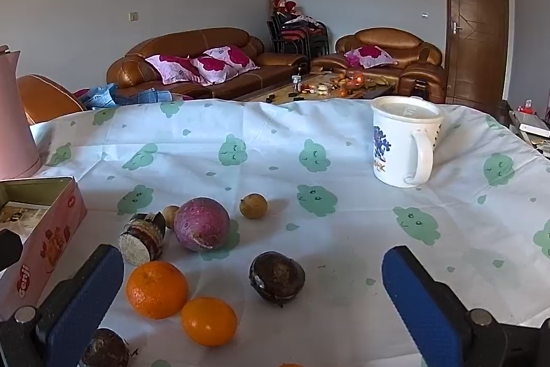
(1) Looking at this photo, which side of the white mug holds the purple round fruit near (200,222), right or left? Answer in JSON.
Solution: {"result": "left"}
(2) If the purple round fruit near (200,222) and the white mug were packed in a box in reverse order from how the photo shows them, which side would the purple round fruit near (200,222) be on, left or right? Answer in JSON.
Solution: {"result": "right"}
